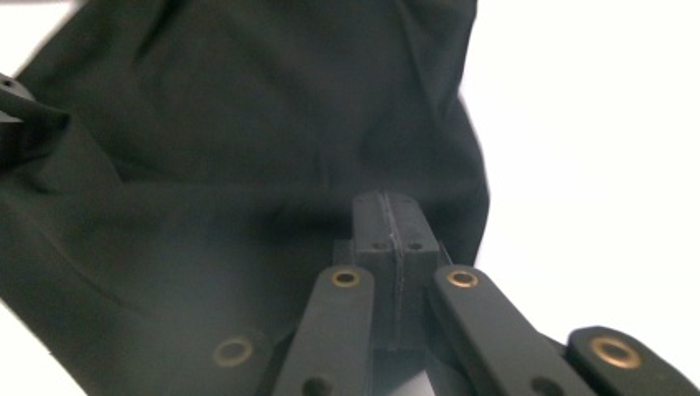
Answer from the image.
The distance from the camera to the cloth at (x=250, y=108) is 6 inches.
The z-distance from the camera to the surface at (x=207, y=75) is 7 inches.
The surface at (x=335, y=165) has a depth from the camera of 6 inches.
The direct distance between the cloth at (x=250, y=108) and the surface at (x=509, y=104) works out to 5 inches.
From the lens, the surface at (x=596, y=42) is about 7 inches away.
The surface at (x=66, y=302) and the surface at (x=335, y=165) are 4 inches apart.
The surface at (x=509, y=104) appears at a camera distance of 6 inches.
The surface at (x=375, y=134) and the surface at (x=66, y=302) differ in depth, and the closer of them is the surface at (x=66, y=302).
